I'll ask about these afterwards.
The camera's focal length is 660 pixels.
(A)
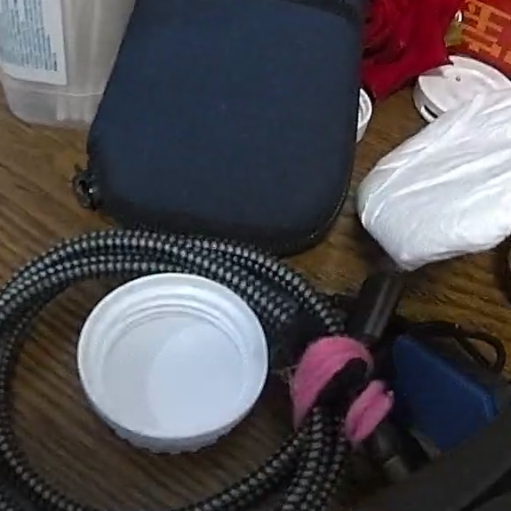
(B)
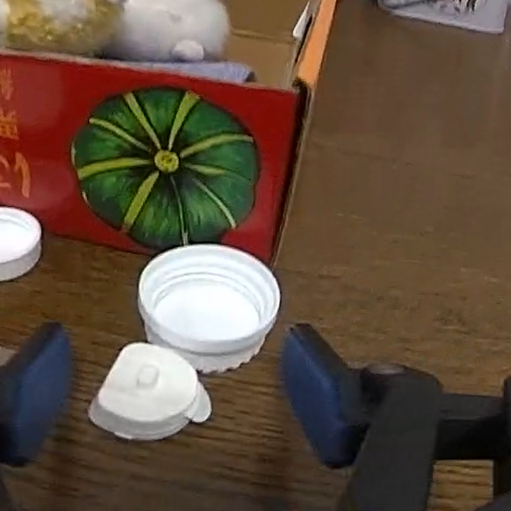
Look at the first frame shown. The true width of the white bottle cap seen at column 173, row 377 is 3.9 cm.
